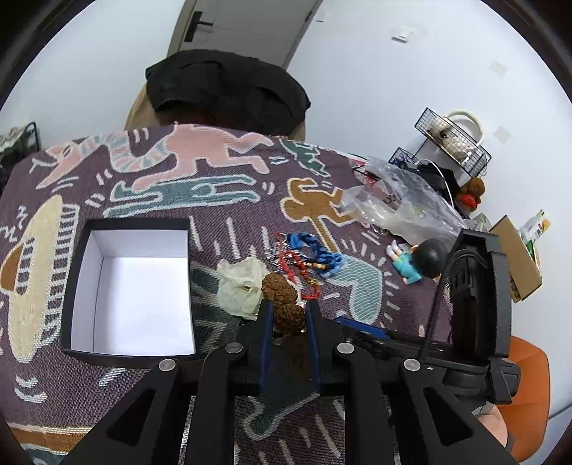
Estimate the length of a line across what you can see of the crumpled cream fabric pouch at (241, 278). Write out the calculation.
Real size: about 5.6 cm
Opposite edges: (232, 315), (246, 258)
Size in pixels = sqrt((246 - 232)^2 + (315 - 258)^2) = 59 px
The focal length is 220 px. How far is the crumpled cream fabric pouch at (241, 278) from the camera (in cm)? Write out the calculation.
Depth = focal length * real size / size in pixels = 220 * 5.6 / 59 = 20.9 cm
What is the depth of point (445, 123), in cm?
50.2
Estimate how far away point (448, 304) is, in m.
0.339
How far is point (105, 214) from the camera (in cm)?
19.8
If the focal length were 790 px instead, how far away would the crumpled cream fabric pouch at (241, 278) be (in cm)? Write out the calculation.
Depth = focal length * real size / size in pixels = 790 * 5.6 / 59 = 75.0 cm
